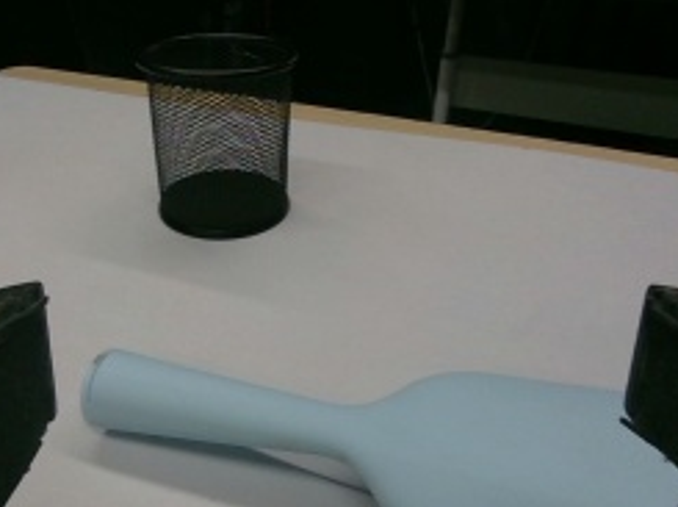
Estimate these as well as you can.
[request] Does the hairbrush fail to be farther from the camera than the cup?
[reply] yes
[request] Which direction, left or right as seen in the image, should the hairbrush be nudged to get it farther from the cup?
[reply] right
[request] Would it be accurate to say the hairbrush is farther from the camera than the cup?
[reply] no
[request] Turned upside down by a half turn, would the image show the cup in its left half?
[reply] no
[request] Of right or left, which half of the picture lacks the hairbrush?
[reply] left
